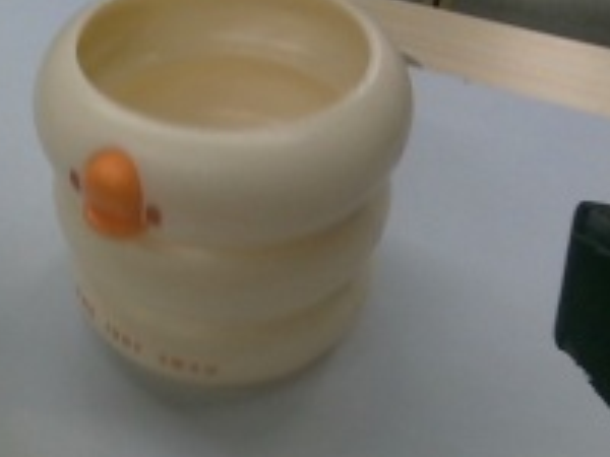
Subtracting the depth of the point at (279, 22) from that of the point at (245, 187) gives -2.2 inches.
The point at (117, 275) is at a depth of 7.1 inches.
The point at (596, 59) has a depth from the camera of 15.9 inches.
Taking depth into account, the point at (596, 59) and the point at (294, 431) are 12.1 inches apart.
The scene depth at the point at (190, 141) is 5.8 inches.
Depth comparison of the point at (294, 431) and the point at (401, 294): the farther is the point at (401, 294).
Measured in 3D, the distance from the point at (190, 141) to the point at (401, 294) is 4.8 inches.
